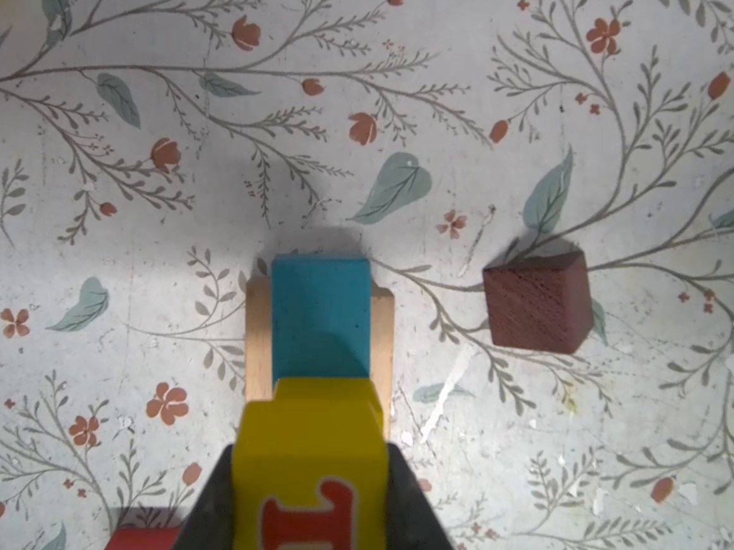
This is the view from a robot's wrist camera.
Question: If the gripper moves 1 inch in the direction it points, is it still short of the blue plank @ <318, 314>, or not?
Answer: Yes

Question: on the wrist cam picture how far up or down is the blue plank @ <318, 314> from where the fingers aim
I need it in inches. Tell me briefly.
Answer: A correction of 0.4 inches up.

